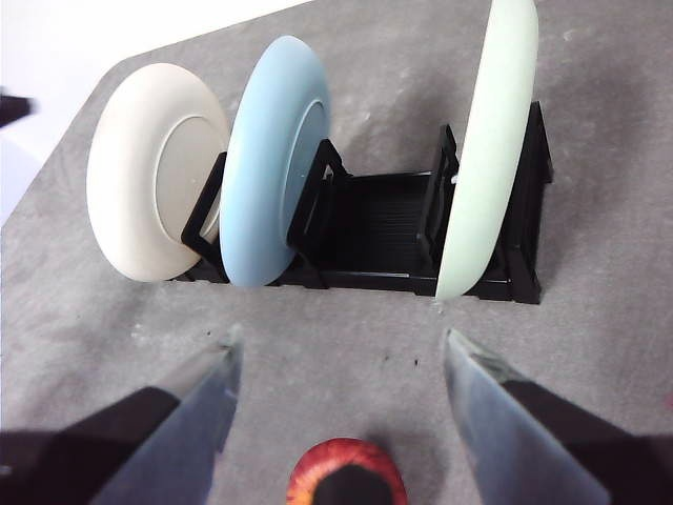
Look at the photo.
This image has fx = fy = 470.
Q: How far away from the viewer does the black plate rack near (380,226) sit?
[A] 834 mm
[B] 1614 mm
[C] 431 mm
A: [C] 431 mm
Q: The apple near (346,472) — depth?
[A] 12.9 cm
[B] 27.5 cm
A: [B] 27.5 cm
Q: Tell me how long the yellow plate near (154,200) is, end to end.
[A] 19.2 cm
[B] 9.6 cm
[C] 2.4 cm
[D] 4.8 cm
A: [A] 19.2 cm
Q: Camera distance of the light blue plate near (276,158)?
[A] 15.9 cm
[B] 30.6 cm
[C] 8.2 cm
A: [B] 30.6 cm
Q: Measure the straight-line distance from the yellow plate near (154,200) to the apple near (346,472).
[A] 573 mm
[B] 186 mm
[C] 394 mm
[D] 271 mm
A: [D] 271 mm
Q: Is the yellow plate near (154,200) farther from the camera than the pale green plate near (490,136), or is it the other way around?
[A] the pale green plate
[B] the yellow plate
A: [B] the yellow plate
